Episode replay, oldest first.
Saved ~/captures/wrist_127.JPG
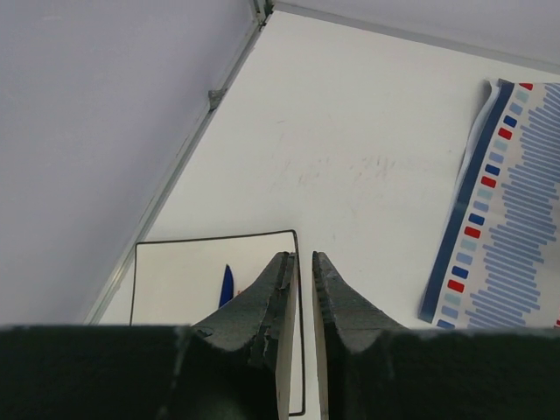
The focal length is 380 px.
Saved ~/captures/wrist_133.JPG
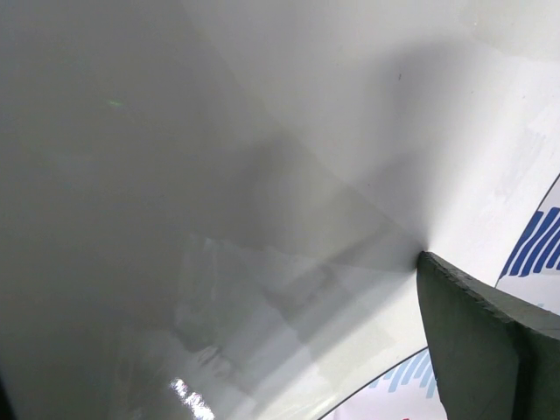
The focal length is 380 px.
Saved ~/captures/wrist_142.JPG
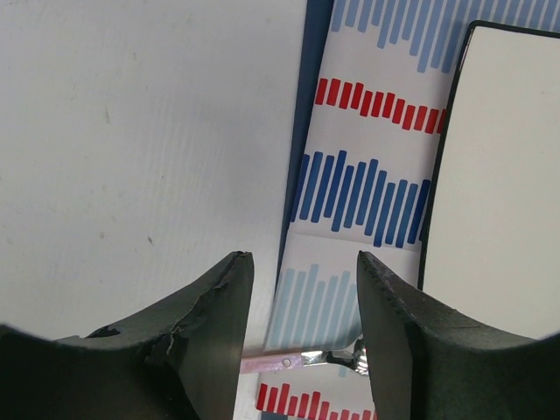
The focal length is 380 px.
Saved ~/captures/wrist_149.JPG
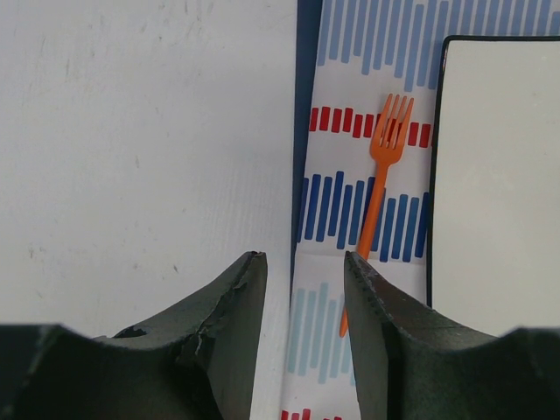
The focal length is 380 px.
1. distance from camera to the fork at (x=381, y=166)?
Around 269mm.
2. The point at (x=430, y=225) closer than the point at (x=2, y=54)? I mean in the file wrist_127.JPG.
no
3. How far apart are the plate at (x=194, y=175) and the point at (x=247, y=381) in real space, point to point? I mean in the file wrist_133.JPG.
Somewhere around 82mm.
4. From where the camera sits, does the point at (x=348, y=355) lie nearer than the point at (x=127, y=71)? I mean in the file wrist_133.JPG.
no
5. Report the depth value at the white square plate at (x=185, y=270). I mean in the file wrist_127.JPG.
Its depth is about 441mm.
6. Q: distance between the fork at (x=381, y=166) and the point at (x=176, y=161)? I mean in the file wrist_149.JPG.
161mm
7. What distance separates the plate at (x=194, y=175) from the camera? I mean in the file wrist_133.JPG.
Somewhere near 96mm.
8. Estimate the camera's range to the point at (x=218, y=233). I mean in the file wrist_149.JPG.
Estimated at 304mm.
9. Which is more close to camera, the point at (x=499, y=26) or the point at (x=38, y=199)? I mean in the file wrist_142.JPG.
the point at (x=499, y=26)
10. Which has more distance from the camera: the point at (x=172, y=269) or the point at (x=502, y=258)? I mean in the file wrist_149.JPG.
Looks like the point at (x=172, y=269).
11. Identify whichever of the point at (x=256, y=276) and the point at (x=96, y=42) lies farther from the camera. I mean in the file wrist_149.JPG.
the point at (x=96, y=42)
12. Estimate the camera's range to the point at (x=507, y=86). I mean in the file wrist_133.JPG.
Close to 114mm.
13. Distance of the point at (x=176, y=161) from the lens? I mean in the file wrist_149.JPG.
Estimated at 309mm.
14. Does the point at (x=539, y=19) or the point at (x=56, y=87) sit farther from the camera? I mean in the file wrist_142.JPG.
The point at (x=56, y=87) lies farther out.
